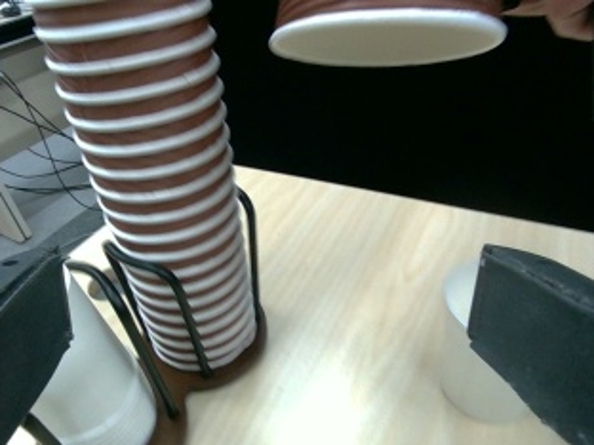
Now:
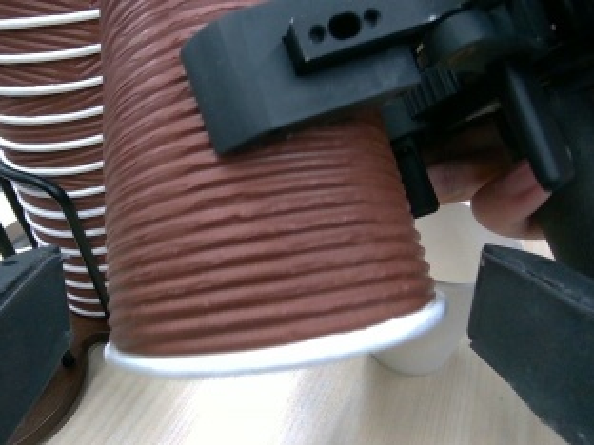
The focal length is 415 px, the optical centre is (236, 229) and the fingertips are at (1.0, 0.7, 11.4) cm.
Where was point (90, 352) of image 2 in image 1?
[187, 402]
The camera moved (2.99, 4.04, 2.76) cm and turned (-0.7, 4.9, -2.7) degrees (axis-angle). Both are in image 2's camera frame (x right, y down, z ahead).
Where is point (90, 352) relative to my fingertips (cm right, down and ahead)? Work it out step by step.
Same point in image 1: (187, 402)
Lens distortion: small
Corrected for the turn = (187, 402) rotated by (0.7, -4.9, 2.7) degrees = (143, 395)
Shift in x = 143 - 90 = 53 px
Pixels from centre = 143 - 236 = -93 px
Depth = (focal length * move right - pixels from centre * move ahead) / shift = (415 * 2.99 - (-93) * 2.76) / 53 = (1240.85 - (-256.68)) / 53 = 1497.53 / 53 = 28.3 cm
Right of the camera = (x - centre x) * depth / focal length = (90 - 236) * 28.3 / 415 = -10.0 cm
Down from the camera = (y - centre y) * depth / focal length = (352 - 229) * 28.3 / 415 = 8.4 cm
From the fingertips = (right, down, depth) - fingertips = (-10.0, 8.4, 28.3) - (1.0, 0.7, 11.4) = (-11.0, 7.7, 16.9) cm
Between the fingers? no
